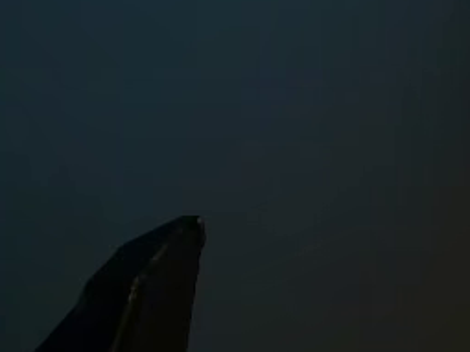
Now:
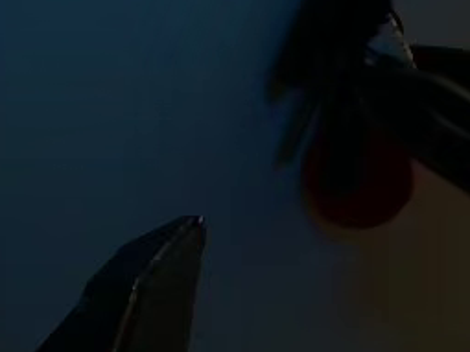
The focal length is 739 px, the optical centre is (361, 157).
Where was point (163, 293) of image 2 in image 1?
on the gripper
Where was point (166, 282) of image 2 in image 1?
on the gripper
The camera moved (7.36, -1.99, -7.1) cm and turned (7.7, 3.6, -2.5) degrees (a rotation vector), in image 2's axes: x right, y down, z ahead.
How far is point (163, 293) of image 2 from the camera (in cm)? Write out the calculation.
In image 1: it moves with the camera, so can't triangulate
Estimated depth: about 8.7 cm
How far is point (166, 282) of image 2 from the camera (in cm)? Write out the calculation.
In image 1: it moves with the camera, so can't triangulate
Estimated depth: about 8.9 cm
